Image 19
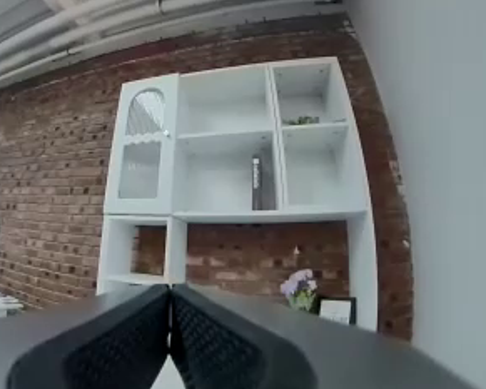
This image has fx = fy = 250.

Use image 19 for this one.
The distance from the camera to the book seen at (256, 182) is 100.5 cm.
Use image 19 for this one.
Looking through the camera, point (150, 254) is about 118.6 cm away.
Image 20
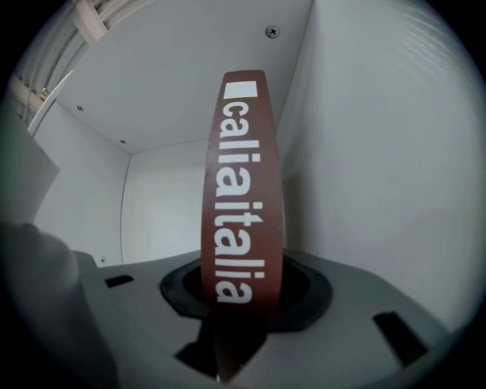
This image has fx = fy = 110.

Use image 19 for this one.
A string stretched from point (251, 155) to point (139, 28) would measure 117.2 cm.
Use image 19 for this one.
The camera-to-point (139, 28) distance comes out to 137.3 cm.
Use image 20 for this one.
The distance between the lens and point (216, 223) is 6.1 cm.
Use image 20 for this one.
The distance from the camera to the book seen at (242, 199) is 6.3 cm.
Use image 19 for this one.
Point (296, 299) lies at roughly 97.7 cm from the camera.
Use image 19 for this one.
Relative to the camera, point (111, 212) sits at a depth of 91.1 cm.
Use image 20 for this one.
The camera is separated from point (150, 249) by 18.7 cm.
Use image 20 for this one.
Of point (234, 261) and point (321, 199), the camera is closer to point (234, 261).
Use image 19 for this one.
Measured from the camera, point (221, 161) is 120.4 cm away.
